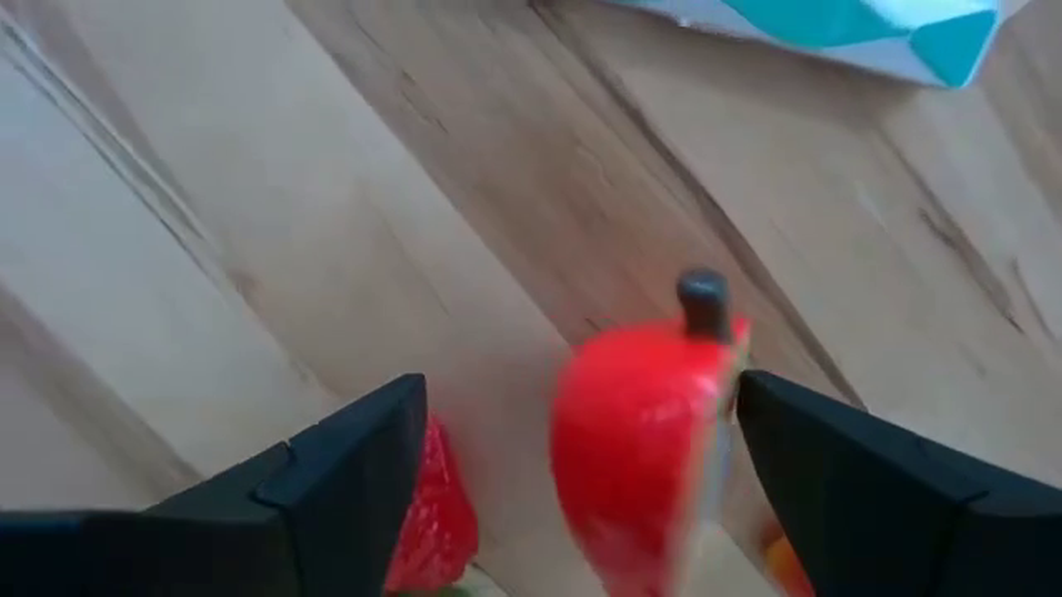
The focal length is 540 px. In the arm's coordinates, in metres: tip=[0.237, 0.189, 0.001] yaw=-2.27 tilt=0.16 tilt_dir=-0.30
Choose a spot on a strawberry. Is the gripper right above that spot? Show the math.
Strawberry: pixel (437, 548)
Where the gripper would land: (593, 389)
Gap right in the image ≈ -0.031 m
Gap up in the image ≈ -0.033 m
Image right, in the arm's axes = (cos(yaw), sin(yaw)) = (cos(-2.27), sin(-2.27)) = (-0.644, -0.765)
Image up, in the arm's axes = (-sin(yaw), cos(yaw)) = (0.765, -0.644)
Move = gap right × image right + gap up × image up = -0.031 × (-0.644, -0.765) + (-0.033) × (0.765, -0.644) = (-0.005, 0.045) m
Target = tip + move = (0.237, 0.189) + (-0.005, 0.045) = (0.232, 0.234) m
Length of the move = √((-0.005)² + 0.045²) = 0.045 m
Lined up (within 0.02 m)? 0.045 ≥ 0.02, so no
